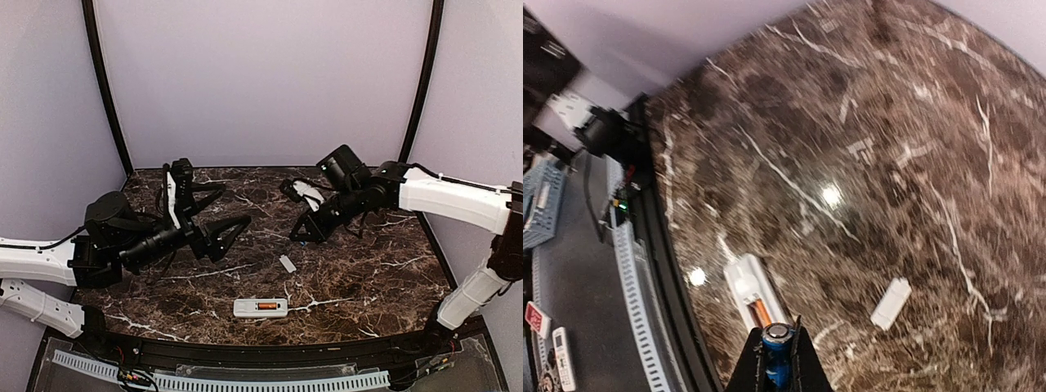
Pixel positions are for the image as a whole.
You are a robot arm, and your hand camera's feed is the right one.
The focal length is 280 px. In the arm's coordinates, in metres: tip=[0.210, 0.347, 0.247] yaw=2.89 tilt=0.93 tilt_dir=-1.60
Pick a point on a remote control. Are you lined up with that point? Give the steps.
Remote control: at (742, 281)
Going straight down, the gripper lands at: (777, 338)
Gap right in the image ≈ -0.113 m
Gap up in the image ≈ 0.057 m
Image right, in the arm's axes = (cos(yaw), sin(yaw)) = (cos(2.89), sin(2.89)) = (-0.969, 0.249)
Image up, in the arm's axes = (-sin(yaw), cos(yaw)) = (-0.249, -0.969)
Move = gap right × image right + gap up × image up = -0.113 × (-0.969, 0.249) + 0.057 × (-0.249, -0.969) = (0.095, -0.083) m
Target = tip + move = (0.210, 0.347) + (0.095, -0.083) = (0.305, 0.264) m
Length of the move = √(0.095² + (-0.083)²) = 0.126 m
Lined up (within 0.02 m)? 0.126 ≥ 0.02, so no
